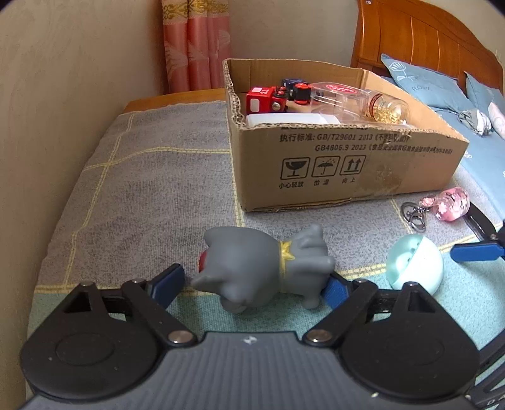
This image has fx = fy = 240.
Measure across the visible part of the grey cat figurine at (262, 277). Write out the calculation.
Physical size ≈ 4.0 cm
Endpoints: (261, 231), (264, 304)
Apparent size = sqrt((264 - 261)^2 + (304 - 231)^2) = 73 px
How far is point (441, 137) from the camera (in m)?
0.155
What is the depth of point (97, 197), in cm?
20.1
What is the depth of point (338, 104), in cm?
25.3
